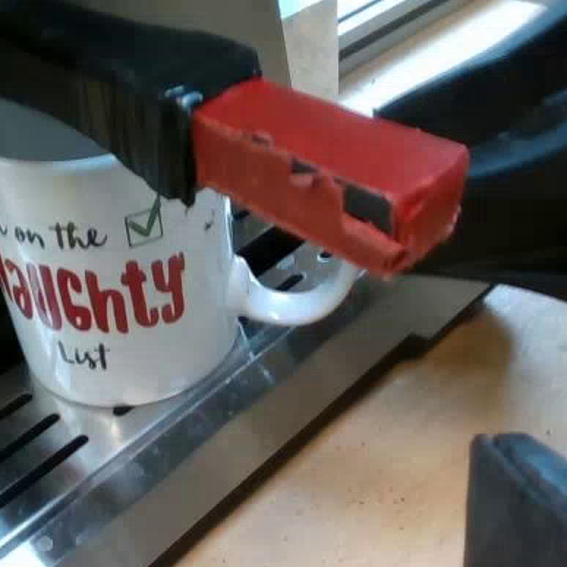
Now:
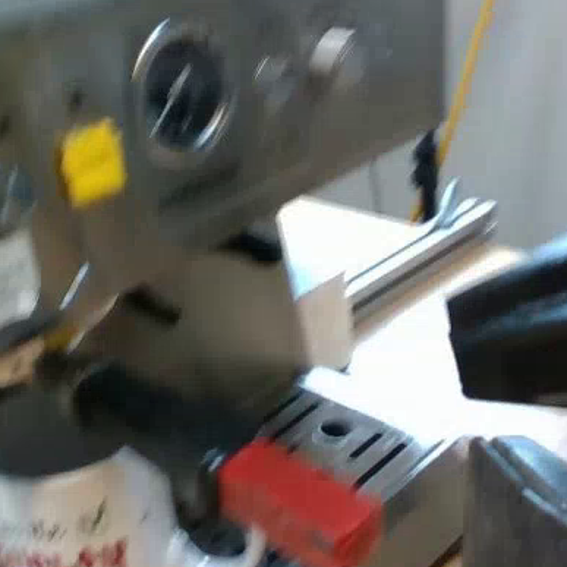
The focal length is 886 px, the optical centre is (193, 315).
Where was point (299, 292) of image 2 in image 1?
[281, 13]
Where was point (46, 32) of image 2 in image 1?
out of view
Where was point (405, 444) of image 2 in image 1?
hidden
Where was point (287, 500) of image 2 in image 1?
[307, 149]
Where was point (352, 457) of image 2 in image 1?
hidden
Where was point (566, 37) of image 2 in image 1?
out of view
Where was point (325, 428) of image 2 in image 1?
hidden
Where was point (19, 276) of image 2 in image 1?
out of view
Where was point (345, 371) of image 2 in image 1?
hidden
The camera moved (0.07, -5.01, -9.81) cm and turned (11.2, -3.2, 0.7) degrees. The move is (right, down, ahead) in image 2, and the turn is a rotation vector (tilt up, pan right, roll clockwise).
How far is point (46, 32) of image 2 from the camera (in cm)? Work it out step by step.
Match in image 1: out of view, so can't triangulate
Estimated depth ≈ 26.1 cm
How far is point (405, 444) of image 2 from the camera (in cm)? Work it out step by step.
Match in image 1: hidden, so can't triangulate
Estimated depth ≈ 47.9 cm
